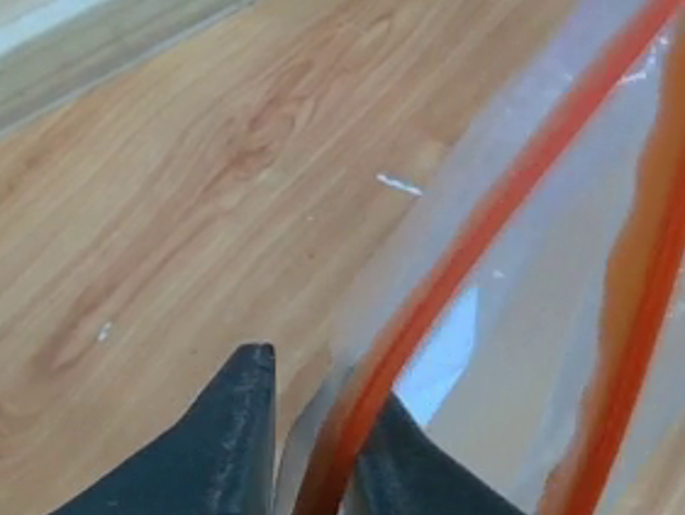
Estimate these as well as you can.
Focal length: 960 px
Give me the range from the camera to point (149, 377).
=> Point (149, 377) has a depth from the camera of 40.6 cm.
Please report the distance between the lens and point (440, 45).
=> Seen from the camera, point (440, 45) lies at a depth of 50.8 cm.
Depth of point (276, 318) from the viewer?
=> From where the picture was taken, point (276, 318) is about 42.3 cm away.
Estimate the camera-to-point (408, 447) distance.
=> Measured from the camera, point (408, 447) is 10.3 cm away.
